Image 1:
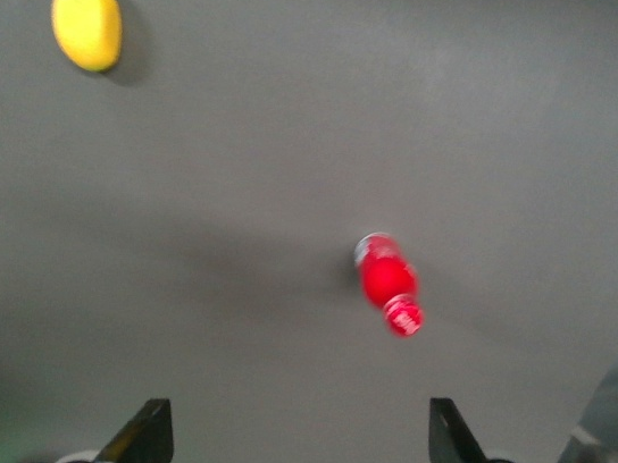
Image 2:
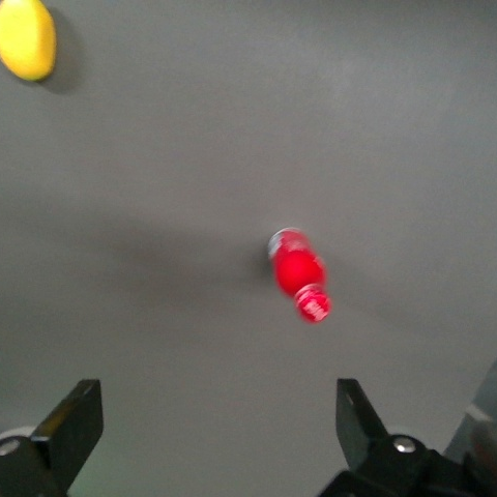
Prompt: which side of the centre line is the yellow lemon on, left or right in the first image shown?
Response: left

